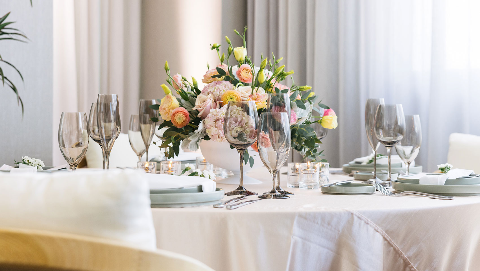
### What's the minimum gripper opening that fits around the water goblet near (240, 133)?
0.07 metres

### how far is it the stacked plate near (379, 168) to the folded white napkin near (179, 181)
0.84 metres

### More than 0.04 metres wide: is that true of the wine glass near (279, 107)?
yes

